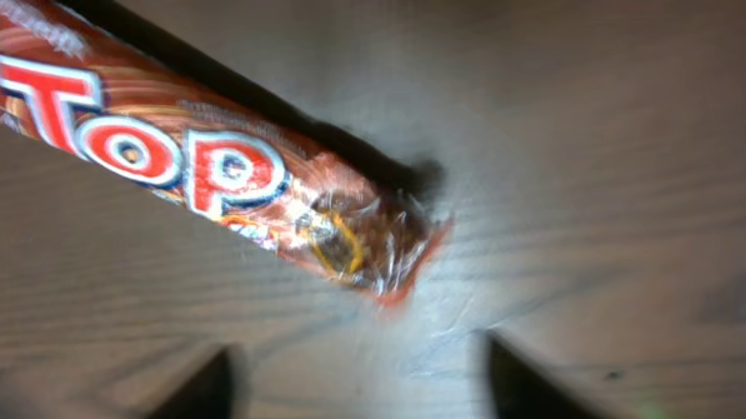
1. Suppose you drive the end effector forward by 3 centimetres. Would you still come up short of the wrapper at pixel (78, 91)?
Yes
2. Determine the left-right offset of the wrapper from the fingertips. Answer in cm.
Left: 7.9 centimetres
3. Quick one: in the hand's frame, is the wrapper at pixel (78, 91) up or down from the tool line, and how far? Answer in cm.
Up: 5.7 centimetres
